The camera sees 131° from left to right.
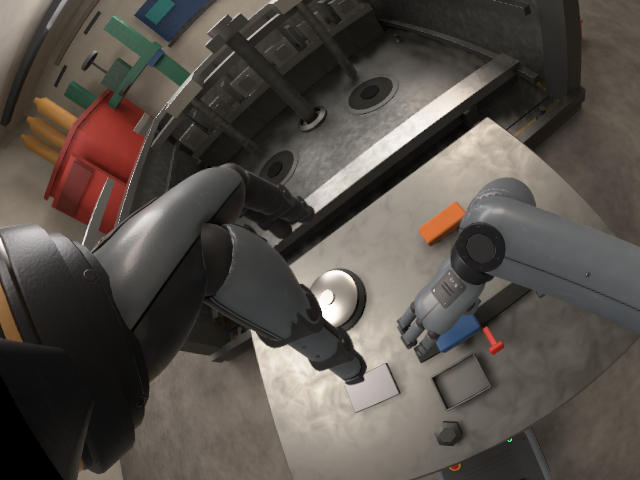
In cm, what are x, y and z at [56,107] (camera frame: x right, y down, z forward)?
(-481.0, -241.9, 304.1)

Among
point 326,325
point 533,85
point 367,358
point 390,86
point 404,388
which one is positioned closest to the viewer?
point 326,325

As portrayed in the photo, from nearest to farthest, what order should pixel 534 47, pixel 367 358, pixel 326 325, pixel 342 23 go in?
pixel 326 325 → pixel 367 358 → pixel 534 47 → pixel 342 23

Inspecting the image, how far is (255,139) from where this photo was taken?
9.873 feet

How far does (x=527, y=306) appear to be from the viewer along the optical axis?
1.478 feet

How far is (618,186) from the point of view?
87.1 cm

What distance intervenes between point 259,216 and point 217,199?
10.1 centimetres

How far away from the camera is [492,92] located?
1357 millimetres

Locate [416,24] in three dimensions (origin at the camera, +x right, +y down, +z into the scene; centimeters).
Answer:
(96.2, -214.8, 208.4)

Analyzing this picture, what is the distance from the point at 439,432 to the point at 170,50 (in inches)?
283.80

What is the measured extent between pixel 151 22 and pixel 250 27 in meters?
3.95

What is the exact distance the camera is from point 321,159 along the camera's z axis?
7.098 ft

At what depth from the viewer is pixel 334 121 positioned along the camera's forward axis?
2280mm

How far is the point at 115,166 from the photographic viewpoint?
149.72 inches

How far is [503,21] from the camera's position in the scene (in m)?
1.11

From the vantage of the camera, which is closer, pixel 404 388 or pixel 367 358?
pixel 404 388

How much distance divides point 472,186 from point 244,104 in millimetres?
2690

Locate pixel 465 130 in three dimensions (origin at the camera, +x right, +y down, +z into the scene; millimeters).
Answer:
(914, -688, 1497)

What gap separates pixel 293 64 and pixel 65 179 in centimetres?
415.2

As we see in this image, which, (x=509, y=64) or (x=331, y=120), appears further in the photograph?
(x=331, y=120)

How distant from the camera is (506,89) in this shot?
1.36m

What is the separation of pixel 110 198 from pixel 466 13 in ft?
17.85

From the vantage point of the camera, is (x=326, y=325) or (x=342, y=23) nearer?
(x=326, y=325)
